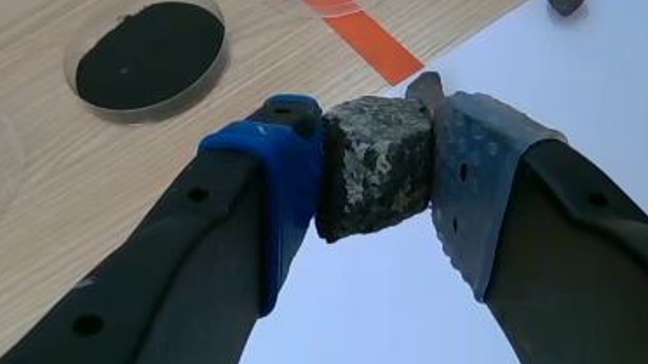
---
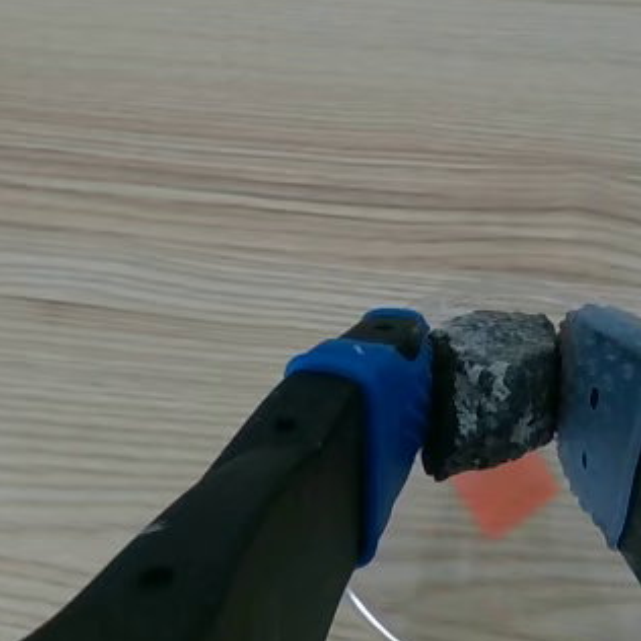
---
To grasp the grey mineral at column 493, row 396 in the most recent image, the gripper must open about 0.023 m.
